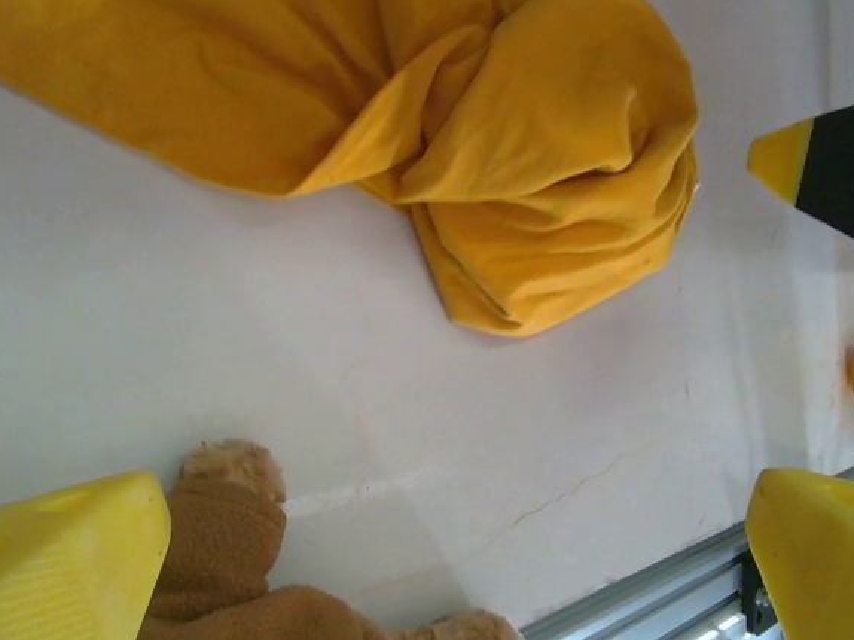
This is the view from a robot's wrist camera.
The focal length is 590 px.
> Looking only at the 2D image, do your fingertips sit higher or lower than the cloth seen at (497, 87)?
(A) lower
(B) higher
A
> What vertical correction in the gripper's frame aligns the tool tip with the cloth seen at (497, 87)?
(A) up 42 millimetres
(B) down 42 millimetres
A
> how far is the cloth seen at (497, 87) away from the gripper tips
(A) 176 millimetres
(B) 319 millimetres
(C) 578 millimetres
A
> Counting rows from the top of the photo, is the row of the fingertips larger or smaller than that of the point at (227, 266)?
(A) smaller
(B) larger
B
